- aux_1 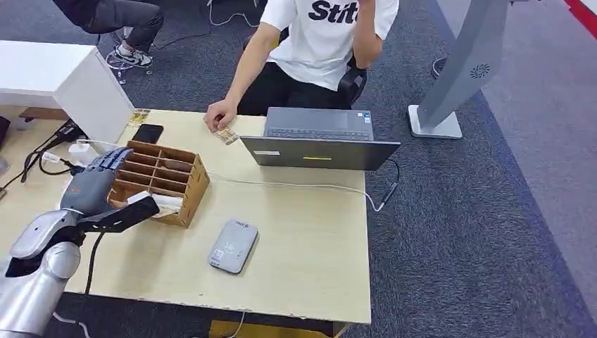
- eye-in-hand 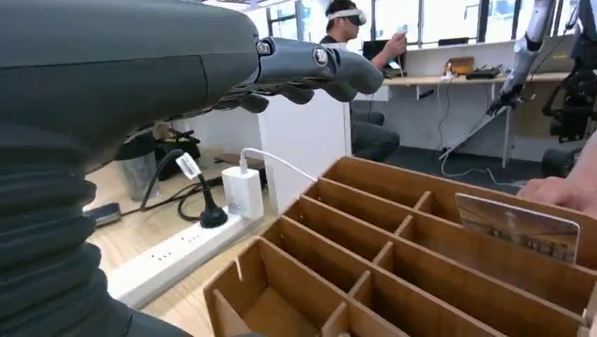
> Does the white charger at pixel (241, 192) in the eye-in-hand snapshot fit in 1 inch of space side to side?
No
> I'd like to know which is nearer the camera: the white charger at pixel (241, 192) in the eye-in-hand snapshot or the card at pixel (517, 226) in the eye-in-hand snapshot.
The card
